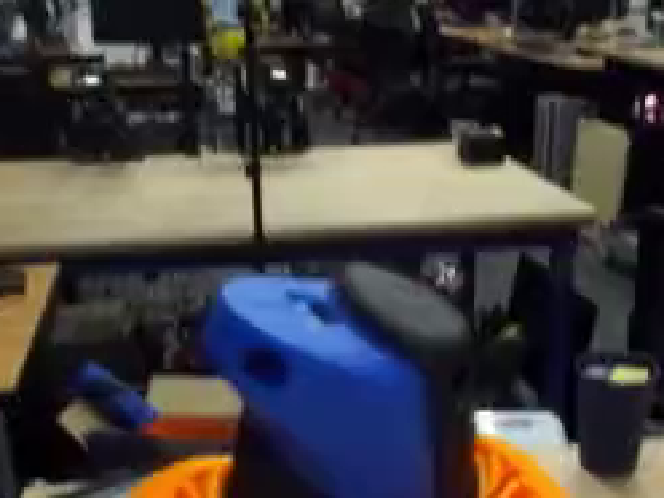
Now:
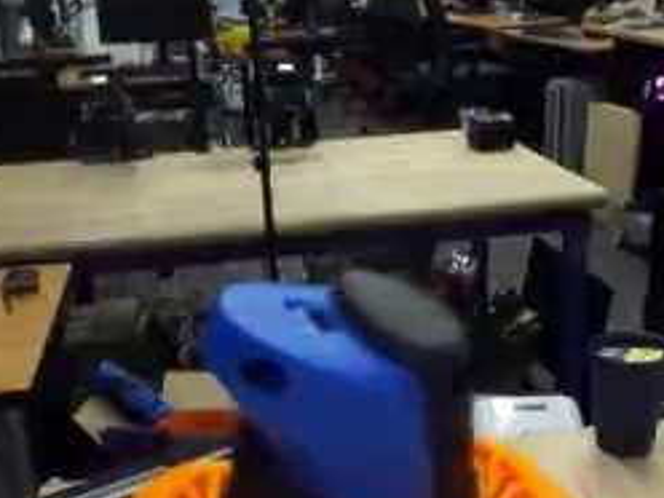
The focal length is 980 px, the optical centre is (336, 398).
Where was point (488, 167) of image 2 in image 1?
[478, 181]
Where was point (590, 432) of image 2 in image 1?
[574, 449]
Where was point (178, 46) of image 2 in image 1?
[171, 49]
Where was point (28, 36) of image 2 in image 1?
[21, 33]
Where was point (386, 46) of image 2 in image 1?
[379, 57]
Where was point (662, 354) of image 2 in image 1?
[647, 374]
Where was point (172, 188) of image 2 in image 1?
[163, 192]
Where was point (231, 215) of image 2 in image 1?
[221, 220]
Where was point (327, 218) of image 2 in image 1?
[317, 226]
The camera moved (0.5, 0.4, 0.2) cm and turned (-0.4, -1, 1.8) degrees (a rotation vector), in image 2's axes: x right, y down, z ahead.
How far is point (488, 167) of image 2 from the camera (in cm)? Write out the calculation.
In image 1: (478, 181)
Lens distortion: small
Corrected for the turn = (478, 181) rotated by (0.4, 1, -1.8) degrees = (489, 169)
Disparity in y = 169 - 167 = 2 px, too small to triangulate
Depth by eye ~ 268.7 cm
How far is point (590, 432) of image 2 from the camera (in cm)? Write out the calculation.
In image 1: (574, 449)
Lens distortion: small
Corrected for the turn = (574, 449) rotated by (0.4, 1, -1.8) degrees = (593, 435)
Disparity in x = 593 - 590 = 3 px, too small to triangulate
Depth by eye ~ 101.4 cm
